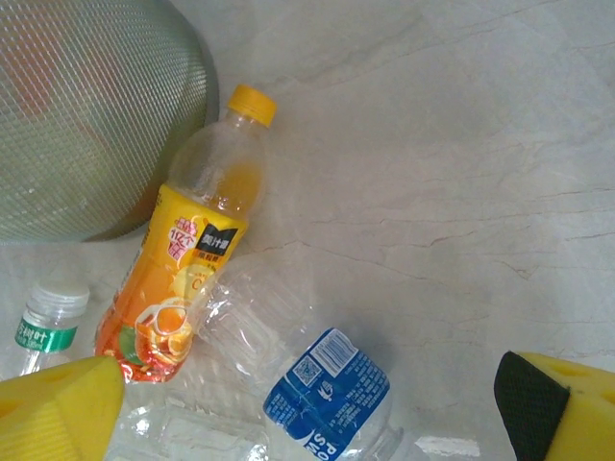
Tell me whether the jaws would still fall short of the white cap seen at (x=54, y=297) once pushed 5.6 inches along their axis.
yes

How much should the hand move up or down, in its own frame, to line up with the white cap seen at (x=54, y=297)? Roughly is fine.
11 centimetres down

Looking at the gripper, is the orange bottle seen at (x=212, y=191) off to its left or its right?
left

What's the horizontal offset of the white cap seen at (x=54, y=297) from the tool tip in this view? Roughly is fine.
20 centimetres left

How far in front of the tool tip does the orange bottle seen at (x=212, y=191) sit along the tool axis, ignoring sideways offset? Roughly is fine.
around 15 centimetres

